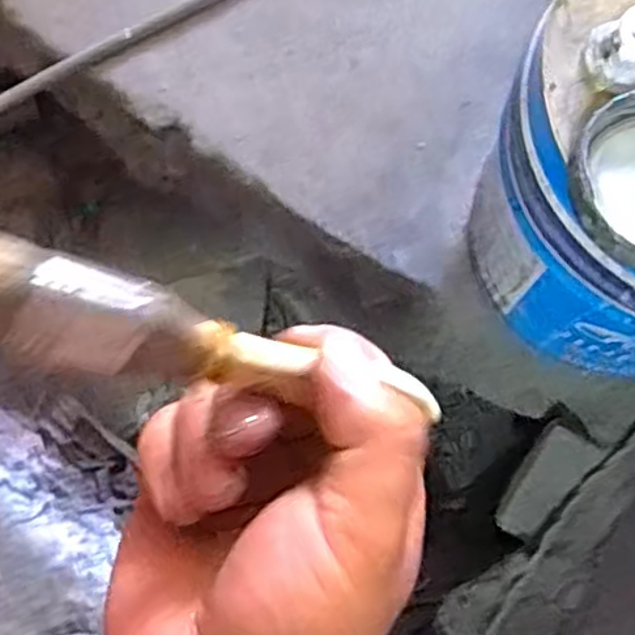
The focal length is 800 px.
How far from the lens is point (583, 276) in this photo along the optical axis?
1.672ft

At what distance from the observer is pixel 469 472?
3.356ft

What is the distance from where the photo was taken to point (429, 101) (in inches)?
32.79

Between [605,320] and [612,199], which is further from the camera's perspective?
[605,320]

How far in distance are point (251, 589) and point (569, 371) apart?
62.4 cm

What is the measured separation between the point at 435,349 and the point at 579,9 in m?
0.454

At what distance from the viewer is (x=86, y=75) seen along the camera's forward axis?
0.847 metres

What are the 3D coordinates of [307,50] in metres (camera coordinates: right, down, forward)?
(-0.010, -0.287, 0.848)

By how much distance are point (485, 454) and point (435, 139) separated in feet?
1.384

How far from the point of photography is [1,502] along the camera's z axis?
0.779 m

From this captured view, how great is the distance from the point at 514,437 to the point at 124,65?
639 mm

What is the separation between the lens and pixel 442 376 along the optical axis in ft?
3.088

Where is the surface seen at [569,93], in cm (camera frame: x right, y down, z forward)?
(14.6, -13.0, 45.2)

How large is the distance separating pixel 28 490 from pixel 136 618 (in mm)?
701

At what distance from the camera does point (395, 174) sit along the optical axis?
81.8 centimetres

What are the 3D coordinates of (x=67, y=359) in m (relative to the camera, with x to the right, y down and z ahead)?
(-0.057, 0.009, 0.187)

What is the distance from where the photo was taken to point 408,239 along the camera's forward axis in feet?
2.635

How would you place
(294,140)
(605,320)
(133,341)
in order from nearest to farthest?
(133,341), (605,320), (294,140)

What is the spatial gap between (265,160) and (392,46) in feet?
0.607

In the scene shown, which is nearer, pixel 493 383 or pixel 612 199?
pixel 612 199

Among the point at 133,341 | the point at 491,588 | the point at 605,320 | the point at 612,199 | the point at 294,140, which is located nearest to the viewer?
the point at 133,341

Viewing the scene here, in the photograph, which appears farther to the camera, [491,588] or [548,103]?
[491,588]

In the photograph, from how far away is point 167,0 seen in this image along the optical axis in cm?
86.0
